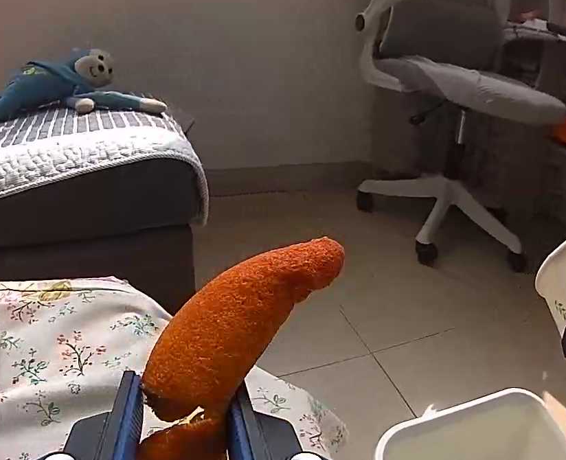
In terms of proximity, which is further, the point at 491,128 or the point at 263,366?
the point at 491,128

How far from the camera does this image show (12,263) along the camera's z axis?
548mm

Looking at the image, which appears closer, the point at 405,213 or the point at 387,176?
the point at 405,213

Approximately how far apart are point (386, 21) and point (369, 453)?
105.4 cm

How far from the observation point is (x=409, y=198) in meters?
1.408

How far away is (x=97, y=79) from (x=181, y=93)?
0.378 meters

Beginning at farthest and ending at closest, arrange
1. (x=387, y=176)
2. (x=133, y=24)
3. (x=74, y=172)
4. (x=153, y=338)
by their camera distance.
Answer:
(x=387, y=176) → (x=133, y=24) → (x=74, y=172) → (x=153, y=338)

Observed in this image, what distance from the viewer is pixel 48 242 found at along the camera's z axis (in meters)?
0.563

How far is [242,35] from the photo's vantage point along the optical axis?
1143 millimetres

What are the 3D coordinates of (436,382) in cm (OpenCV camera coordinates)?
(29.9, 26.7, 72.2)

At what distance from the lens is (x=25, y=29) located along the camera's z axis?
88.1 centimetres

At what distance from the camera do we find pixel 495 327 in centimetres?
87.8

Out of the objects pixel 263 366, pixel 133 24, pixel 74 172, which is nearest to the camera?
pixel 74 172

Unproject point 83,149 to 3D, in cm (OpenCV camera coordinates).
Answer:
(-27.6, -12.1, 54.8)

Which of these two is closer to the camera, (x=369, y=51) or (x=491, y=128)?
(x=369, y=51)

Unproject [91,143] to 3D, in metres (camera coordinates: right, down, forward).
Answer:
(-0.268, -0.130, 0.558)

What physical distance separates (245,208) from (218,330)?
117.2 centimetres

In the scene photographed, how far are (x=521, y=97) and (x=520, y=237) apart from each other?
1.924 feet

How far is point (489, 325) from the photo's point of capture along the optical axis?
88.4 cm

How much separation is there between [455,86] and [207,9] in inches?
26.88

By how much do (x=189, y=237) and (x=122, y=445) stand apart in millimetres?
599

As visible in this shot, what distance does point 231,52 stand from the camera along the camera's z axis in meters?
1.156

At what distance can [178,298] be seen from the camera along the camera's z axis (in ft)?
2.331
